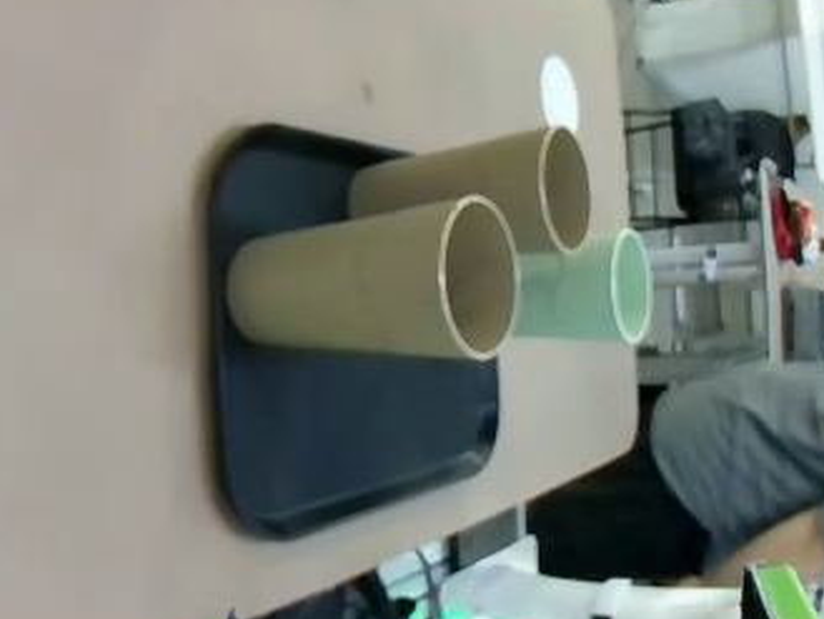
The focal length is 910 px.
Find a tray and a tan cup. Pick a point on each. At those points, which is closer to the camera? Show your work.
Tray: at (331, 437), depth ≈ 61.2 cm
Tan cup: at (414, 281), depth ≈ 45.4 cm
Depths: 45.4 < 61.2
Closer to the camera: tan cup
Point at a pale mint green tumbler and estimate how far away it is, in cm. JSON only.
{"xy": [592, 289], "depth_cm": 65.1}
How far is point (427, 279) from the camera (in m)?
0.450
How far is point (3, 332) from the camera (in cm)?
39.8
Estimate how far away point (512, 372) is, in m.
0.858
